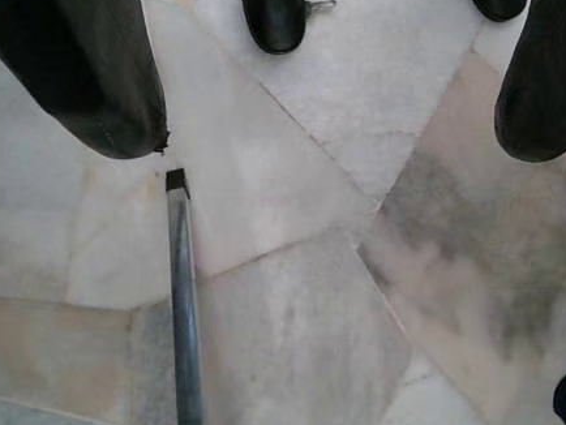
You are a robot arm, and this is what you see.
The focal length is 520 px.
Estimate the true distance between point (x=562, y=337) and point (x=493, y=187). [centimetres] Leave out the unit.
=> 22.7
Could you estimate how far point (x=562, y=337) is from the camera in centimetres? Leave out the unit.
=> 66.4
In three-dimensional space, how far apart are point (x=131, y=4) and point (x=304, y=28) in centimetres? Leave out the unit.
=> 54.1
